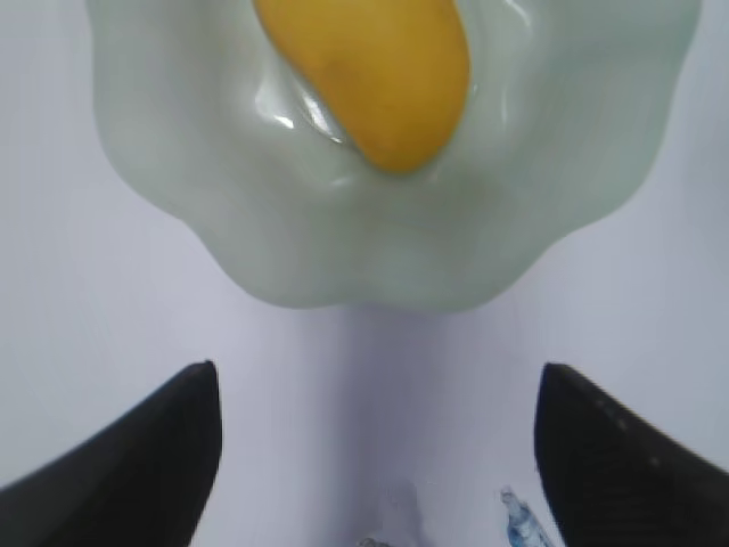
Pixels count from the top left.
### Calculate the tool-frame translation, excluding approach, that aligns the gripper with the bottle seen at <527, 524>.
The alignment correction needed for the bottle seen at <527, 524> in the gripper's own frame is 7.4 cm to the right and 14.2 cm down.

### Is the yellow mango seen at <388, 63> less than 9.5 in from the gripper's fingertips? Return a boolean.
true

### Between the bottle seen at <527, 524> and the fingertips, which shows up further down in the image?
In the image, the bottle seen at <527, 524> appears further down.

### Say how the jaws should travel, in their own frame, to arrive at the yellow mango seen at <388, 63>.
The gripper should go 0.5 cm to the right, 6.5 cm up and 10.1 cm forward.

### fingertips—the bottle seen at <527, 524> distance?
It measures 19.0 cm.

